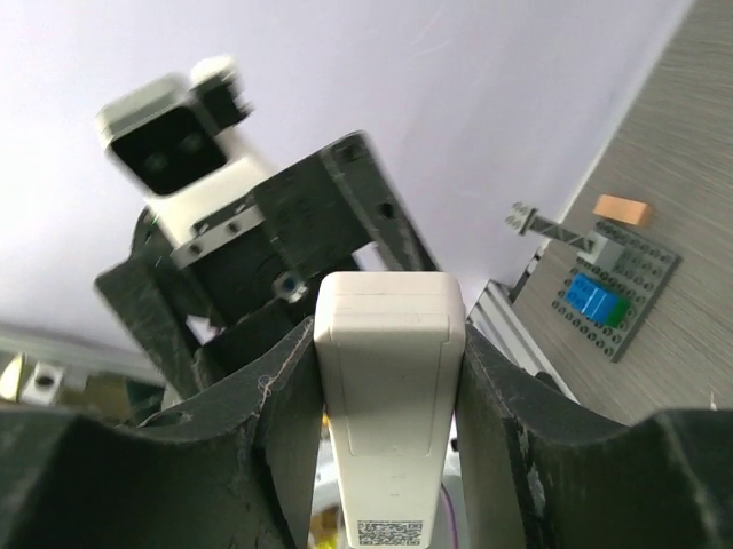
Prompt: Check which of pixel column 221, row 388 and pixel column 716, row 103 is farther from the camera.
Response: pixel column 716, row 103

Prompt: Determine whether pixel column 296, row 508 or pixel column 67, row 501 is closer to the camera.
Response: pixel column 67, row 501

Prompt: Give me the range from the camera to pixel column 465, row 106. (in cm) Round it.
Response: 65

